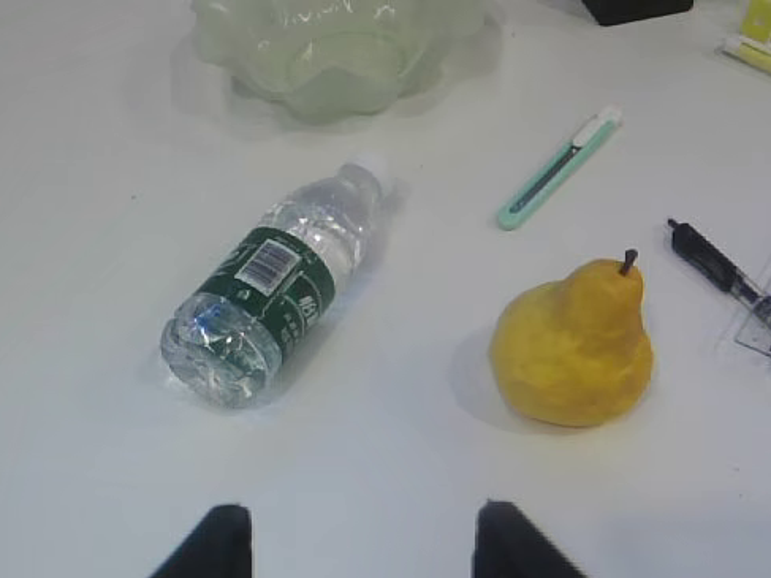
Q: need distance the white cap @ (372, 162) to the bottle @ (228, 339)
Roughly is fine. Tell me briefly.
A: The white cap @ (372, 162) and the bottle @ (228, 339) are 155 mm apart.
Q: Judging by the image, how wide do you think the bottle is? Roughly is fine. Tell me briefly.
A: For the bottle, the width is 57 mm.
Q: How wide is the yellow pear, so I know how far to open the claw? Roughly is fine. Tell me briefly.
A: Edge to edge, the yellow pear spans 69 mm.
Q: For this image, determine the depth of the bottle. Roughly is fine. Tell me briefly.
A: In camera coordinates, the bottle has a depth of 381 mm.
